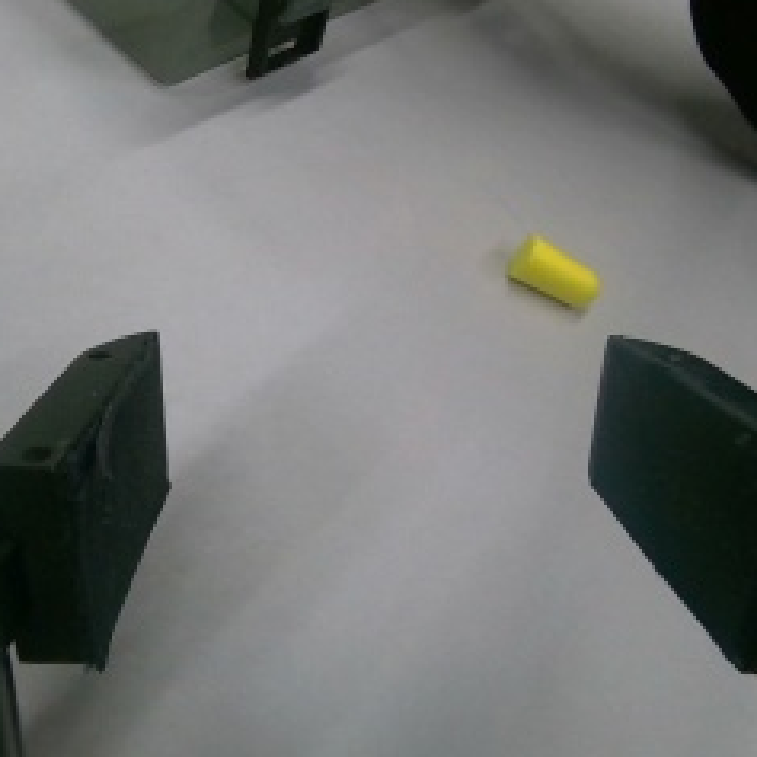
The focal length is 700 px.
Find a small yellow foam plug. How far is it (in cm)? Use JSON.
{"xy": [541, 269], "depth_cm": 18.6}
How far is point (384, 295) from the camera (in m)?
0.175
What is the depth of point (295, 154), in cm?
18.9
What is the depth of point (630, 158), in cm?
24.8
